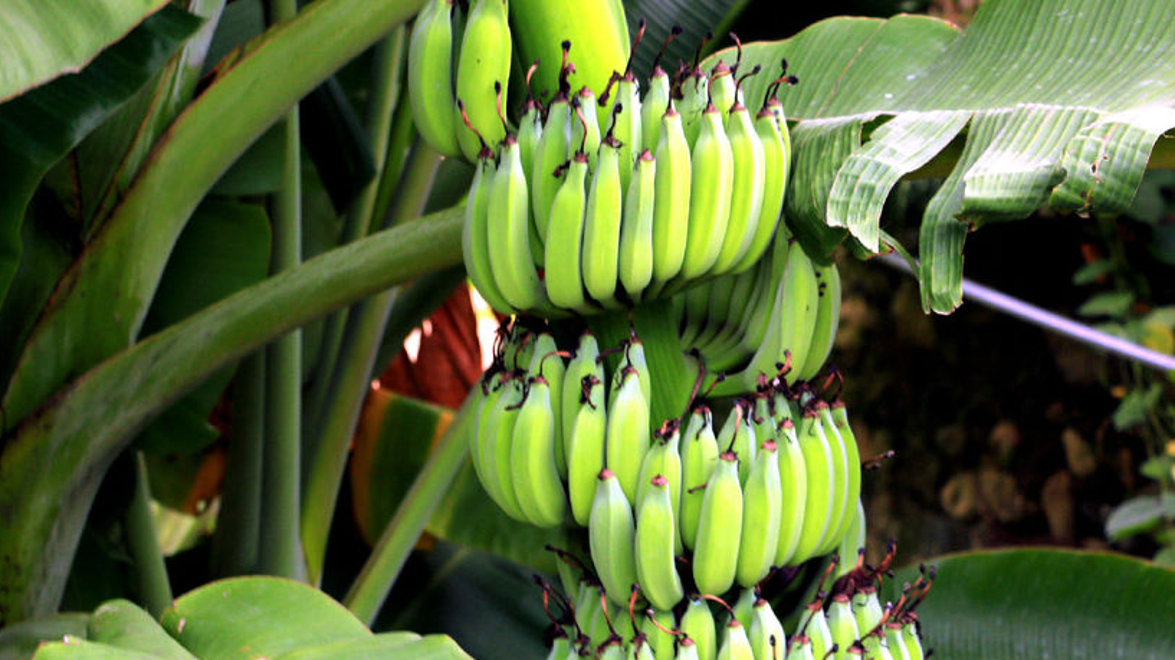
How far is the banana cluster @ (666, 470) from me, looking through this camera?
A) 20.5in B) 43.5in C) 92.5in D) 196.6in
B)
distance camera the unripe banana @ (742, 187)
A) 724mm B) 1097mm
B)
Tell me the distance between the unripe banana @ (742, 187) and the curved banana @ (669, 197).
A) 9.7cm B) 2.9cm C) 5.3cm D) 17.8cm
C)
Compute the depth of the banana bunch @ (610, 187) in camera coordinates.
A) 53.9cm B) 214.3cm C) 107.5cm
C)
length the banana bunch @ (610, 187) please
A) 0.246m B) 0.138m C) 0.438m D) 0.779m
A)
